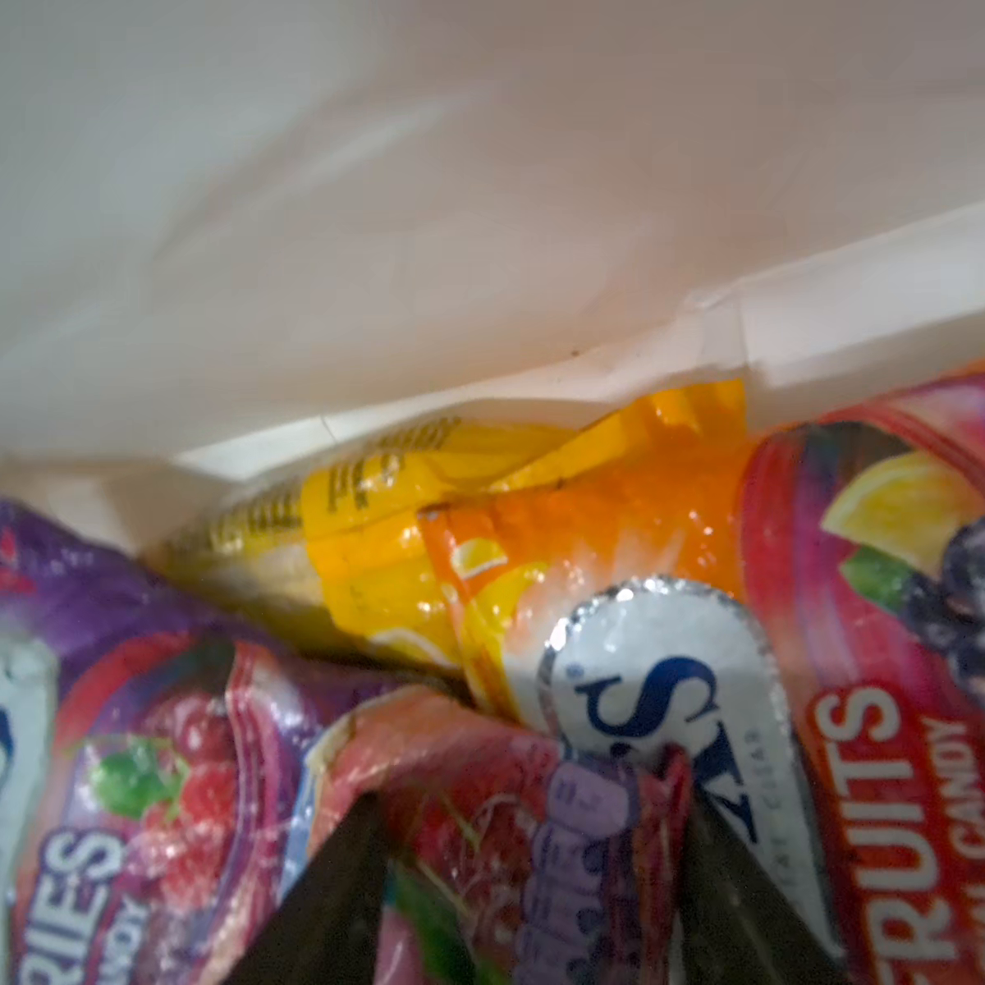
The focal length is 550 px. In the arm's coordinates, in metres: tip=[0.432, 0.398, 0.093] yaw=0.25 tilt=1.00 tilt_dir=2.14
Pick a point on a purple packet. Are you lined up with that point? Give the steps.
Purple packet: pixel (126, 768)
Going straight down, the gripper lands at: (533, 812)
Gap right in the picture ≈ -0.061 m
Gap up in the picture ≈ 0.006 m
Picture right, in the arm's axes = (cos(yaw), sin(yaw)) = (cos(0.25), sin(0.25)) = (0.969, 0.247)
Picture up, in the arm's axes = (-sin(yaw), cos(yaw)) = (-0.247, 0.969)
Move = gap right * picture right + gap up * picture up = -0.061 * (0.969, 0.247) + 0.006 * (-0.247, 0.969) = (-0.061, -0.009) m
Target = tip + move = (0.432, 0.398) + (-0.061, -0.009) = (0.371, 0.389) m
Distance to move = sqrt((-0.061)^2 + (-0.009)^2) = 0.062 m
Lined up (within 0.02 m)? 0.062 >= 0.02, so no
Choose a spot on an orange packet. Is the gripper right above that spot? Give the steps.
Orange packet: pixel (936, 597)
Going straight down, the gripper lands at: (533, 812)
Gap right in the picture ≈ 0.065 m
Gap up in the picture ≈ 0.026 m
Picture right, in the arm's axes = (cos(yaw), sin(yaw)) = (cos(0.25), sin(0.25)) = (0.969, 0.247)
Picture up, in the arm's axes = (-sin(yaw), cos(yaw)) = (-0.247, 0.969)
Move = gap right * picture right + gap up * picture up = 0.065 * (0.969, 0.247) + 0.026 * (-0.247, 0.969) = (0.057, 0.041) m
Target = tip + move = (0.432, 0.398) + (0.057, 0.041) = (0.489, 0.439) m
Distance to move = sqrt(0.057^2 + 0.041^2) = 0.070 m
Lined up (within 0.02 m)? 0.070 >= 0.02, so no
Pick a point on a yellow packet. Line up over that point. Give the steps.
Yellow packet: pixel (382, 503)
Going straight down, the gripper lands at: (533, 812)
Gap right in the picture ≈ -0.026 m
Gap up in the picture ≈ 0.053 m
Picture right, in the arm's axes = (cos(yaw), sin(yaw)) = (cos(0.25), sin(0.25)) = (0.969, 0.247)
Picture up, in the arm's axes = (-sin(yaw), cos(yaw)) = (-0.247, 0.969)
Move = gap right * picture right + gap up * picture up = -0.026 * (0.969, 0.247) + 0.053 * (-0.247, 0.969) = (-0.038, 0.045) m
Target = tip + move = (0.432, 0.398) + (-0.038, 0.045) = (0.394, 0.443) m
Distance to move = sqrt((-0.038)^2 + 0.045^2) = 0.059 m
Lined up before the move (within 0.02 m)? 0.059 >= 0.02, so no
